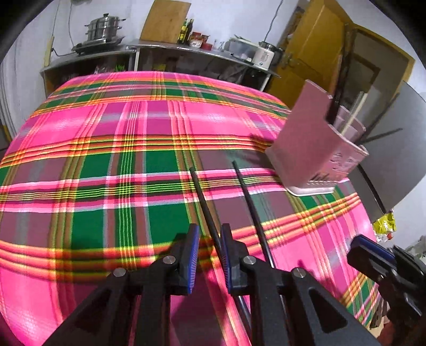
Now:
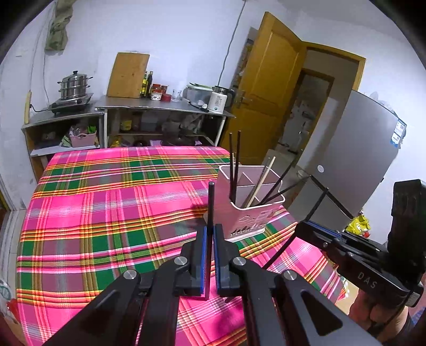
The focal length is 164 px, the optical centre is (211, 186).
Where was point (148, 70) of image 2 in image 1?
[189, 18]
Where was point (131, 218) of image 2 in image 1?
[158, 133]
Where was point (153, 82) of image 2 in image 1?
[193, 30]
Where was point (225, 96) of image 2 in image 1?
[272, 53]
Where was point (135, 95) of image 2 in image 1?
[172, 40]
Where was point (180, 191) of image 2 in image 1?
[232, 116]
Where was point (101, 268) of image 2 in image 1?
[85, 207]
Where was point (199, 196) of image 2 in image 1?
[257, 128]
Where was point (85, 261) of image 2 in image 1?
[62, 192]
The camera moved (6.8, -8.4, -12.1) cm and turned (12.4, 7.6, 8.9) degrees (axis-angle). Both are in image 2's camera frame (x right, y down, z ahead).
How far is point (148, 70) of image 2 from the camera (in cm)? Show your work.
Match in image 1: (189, 18)
Lens distortion: too large to triangulate
Estimated depth ~ 117.0 cm
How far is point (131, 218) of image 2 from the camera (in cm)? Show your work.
Match in image 1: (158, 133)
Lens distortion: too large to triangulate
Estimated depth ~ 32.8 cm
